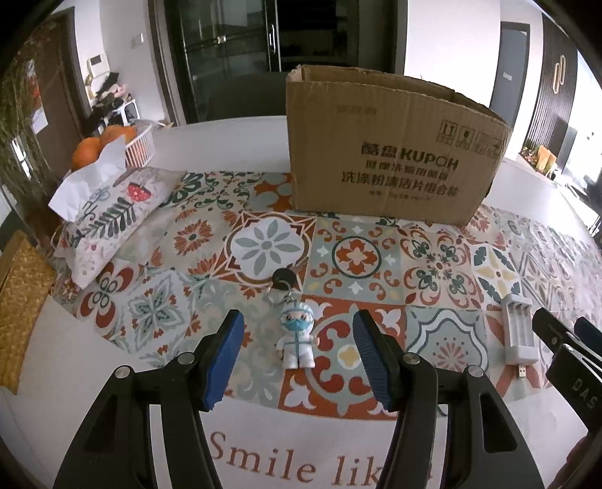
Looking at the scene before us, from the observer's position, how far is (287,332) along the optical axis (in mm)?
160

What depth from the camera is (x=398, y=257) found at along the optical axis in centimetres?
22.2

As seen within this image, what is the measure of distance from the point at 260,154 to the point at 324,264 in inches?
10.07

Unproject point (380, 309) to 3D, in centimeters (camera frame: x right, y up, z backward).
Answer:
(7.1, -4.6, -18.8)

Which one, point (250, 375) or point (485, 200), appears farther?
point (485, 200)

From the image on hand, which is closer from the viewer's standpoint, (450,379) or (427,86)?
(450,379)

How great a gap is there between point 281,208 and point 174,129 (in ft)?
1.798

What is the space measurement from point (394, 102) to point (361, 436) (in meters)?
0.258

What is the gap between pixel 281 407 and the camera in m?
0.142

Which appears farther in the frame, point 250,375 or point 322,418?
point 250,375

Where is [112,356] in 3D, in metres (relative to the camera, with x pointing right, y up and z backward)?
(-0.185, -0.100, -0.158)

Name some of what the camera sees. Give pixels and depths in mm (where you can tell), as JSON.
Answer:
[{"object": "small white figure keychain", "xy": [297, 339], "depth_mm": 157}, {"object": "woven mat", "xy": [19, 301]}, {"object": "open brown cardboard box", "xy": [387, 147], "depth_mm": 184}, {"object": "patterned tissue pouch", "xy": [109, 222], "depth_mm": 217}]

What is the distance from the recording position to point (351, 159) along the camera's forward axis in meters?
0.201

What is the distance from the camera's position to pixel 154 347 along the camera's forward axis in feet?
0.553

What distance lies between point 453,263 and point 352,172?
14.8 centimetres

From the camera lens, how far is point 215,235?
0.250 metres

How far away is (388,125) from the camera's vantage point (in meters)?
0.166

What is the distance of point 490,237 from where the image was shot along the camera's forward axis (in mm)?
235
